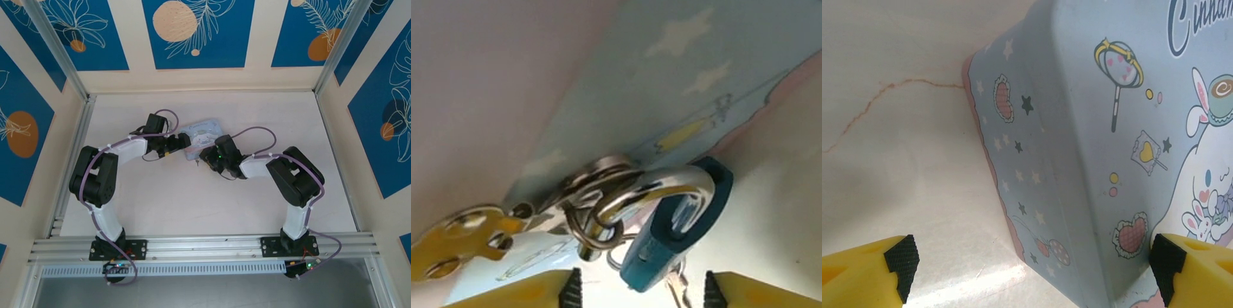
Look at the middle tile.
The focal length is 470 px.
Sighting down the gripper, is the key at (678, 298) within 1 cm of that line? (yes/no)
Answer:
No
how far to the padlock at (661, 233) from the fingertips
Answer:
~1.2 cm
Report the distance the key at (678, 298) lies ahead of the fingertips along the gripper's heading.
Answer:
~2.5 cm
